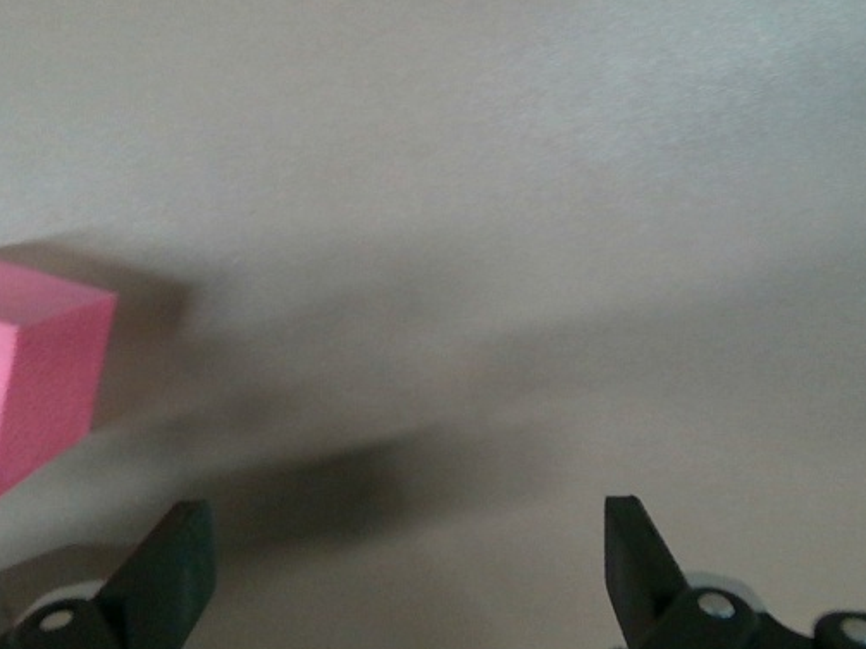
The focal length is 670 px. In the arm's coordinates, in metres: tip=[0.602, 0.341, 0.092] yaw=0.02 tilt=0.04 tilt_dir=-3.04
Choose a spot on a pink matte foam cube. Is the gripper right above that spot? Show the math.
Pink matte foam cube: pixel (0, 339)
Going straight down, the gripper lands at: (435, 389)
Error right in the picture ≈ -0.126 m
Error up in the picture ≈ 0.035 m
Picture right, in the arm's axes = (cos(yaw), sin(yaw)) = (cos(0.02), sin(0.02)) = (1.000, 0.020)
Picture up, in the arm's axes = (-sin(yaw), cos(yaw)) = (-0.020, 1.000)
Move = error right × picture right + error up × picture up = -0.126 × (1.000, 0.020) + 0.035 × (-0.020, 1.000) = (-0.127, 0.032) m
Goal = tip + move = (0.602, 0.341) + (-0.127, 0.032) = (0.475, 0.373) m
Distance to move = √((-0.127)² + 0.032²) = 0.131 m
Lined up (within 0.02 m)? 0.131 ≥ 0.02, so no
